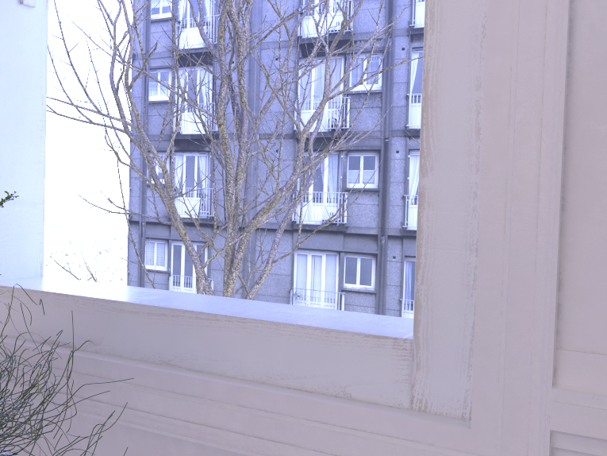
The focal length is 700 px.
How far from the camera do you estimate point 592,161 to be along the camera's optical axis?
3.03ft

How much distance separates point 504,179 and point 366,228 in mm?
3734

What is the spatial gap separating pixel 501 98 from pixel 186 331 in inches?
27.1

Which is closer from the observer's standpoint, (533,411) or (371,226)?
(533,411)

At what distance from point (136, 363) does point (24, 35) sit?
847 mm

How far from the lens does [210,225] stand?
17.5 feet

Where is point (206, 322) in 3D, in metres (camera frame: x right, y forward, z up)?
(-0.17, 1.27, -0.17)

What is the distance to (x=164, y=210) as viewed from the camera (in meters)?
5.53

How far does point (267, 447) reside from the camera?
116cm

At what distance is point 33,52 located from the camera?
5.48ft

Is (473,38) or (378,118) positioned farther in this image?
(378,118)

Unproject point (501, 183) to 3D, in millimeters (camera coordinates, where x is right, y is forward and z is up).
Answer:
(275, 980, 62)

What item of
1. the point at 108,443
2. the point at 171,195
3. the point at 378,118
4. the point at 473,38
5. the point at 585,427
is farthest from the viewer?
the point at 378,118

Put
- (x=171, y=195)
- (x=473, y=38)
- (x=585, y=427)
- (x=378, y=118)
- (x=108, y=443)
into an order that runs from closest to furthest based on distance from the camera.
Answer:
(x=585, y=427), (x=473, y=38), (x=108, y=443), (x=171, y=195), (x=378, y=118)

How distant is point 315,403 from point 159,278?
460 centimetres

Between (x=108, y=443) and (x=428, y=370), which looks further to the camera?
(x=108, y=443)

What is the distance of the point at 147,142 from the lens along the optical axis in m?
2.82

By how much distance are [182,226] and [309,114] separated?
6.79 feet

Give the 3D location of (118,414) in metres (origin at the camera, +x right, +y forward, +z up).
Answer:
(-0.35, 1.31, -0.35)

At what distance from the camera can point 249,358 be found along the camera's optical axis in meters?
1.23

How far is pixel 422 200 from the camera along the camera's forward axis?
3.52ft

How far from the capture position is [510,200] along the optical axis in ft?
3.19

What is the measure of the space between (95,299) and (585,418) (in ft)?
3.03
